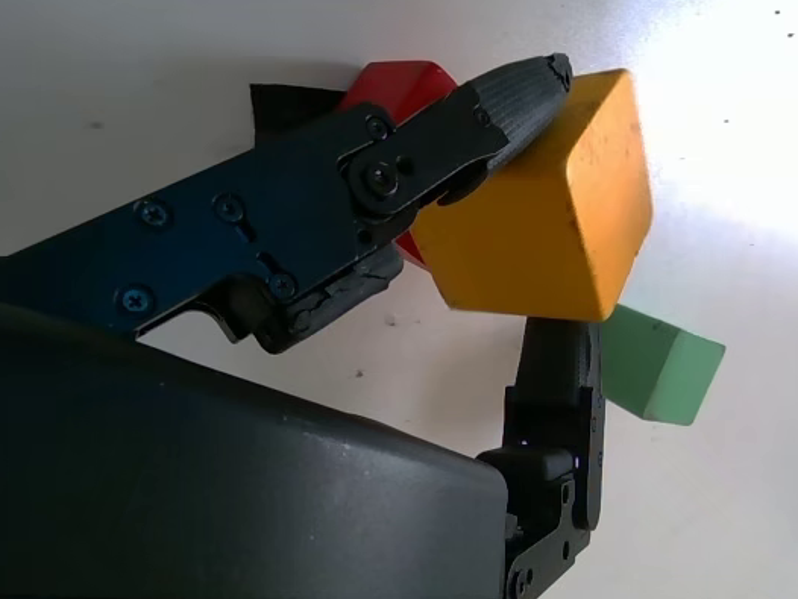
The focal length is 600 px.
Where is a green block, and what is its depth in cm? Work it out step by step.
Location: (659, 367)
Endpoints: (633, 413), (668, 324)
Span in the image = sqrt((668 - 633)^2 + (413 - 324)^2) = 96 px
Actual span ≈ 4.3 cm
Depth = focal length * actual span / span in the image = 600 * 4.3 / 96 = 26.9 cm
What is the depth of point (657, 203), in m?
0.29
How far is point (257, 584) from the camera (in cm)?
6.0
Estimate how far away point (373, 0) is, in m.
0.20
